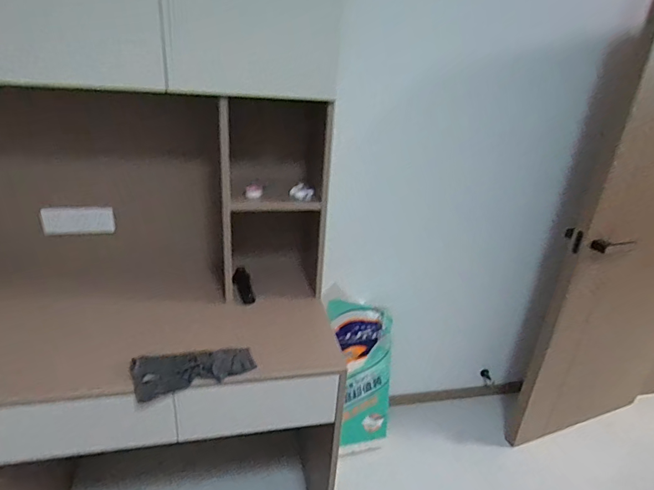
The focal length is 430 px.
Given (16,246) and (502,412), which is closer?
(16,246)

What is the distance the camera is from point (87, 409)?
1.033 metres

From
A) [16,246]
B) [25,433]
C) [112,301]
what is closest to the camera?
[25,433]

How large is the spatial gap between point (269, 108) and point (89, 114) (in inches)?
20.90

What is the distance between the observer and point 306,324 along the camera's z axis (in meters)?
1.222

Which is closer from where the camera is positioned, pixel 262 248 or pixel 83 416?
pixel 83 416

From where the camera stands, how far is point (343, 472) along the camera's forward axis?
1724mm

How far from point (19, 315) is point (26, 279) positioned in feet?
0.345

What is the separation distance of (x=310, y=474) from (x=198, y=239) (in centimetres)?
95.3

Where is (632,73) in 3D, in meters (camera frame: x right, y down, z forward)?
(0.985, -0.553, 1.370)

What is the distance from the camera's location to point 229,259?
1185 mm

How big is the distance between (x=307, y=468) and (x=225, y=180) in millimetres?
1130

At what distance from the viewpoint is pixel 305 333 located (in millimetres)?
1224

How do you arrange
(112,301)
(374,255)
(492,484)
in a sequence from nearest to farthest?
(112,301)
(492,484)
(374,255)

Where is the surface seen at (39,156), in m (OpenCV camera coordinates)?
(-0.832, -0.255, 1.229)

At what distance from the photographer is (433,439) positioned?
69.35 inches

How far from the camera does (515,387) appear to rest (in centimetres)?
185.0

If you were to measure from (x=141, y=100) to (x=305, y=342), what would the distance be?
86.7cm

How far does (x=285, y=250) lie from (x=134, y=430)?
63.9 cm

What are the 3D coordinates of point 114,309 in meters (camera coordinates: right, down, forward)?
(-0.682, 0.207, 1.365)

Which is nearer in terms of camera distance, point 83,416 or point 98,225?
point 83,416

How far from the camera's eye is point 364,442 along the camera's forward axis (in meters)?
1.644

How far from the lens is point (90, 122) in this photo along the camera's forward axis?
1.265 metres
